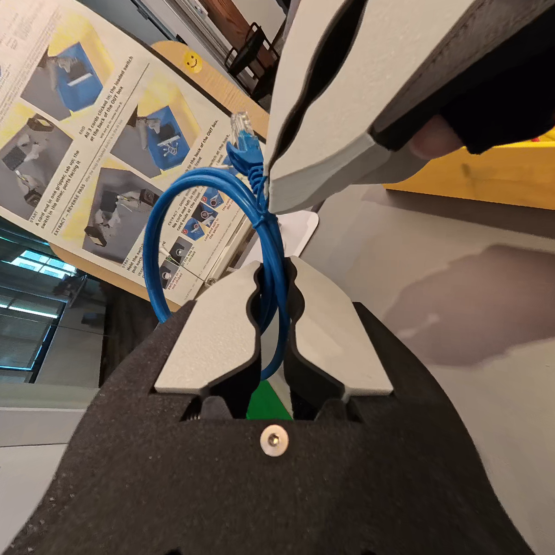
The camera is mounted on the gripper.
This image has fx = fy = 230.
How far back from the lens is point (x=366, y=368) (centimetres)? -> about 6.9cm
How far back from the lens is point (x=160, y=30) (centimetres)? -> about 293.9cm
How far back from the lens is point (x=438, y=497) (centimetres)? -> about 4.2cm
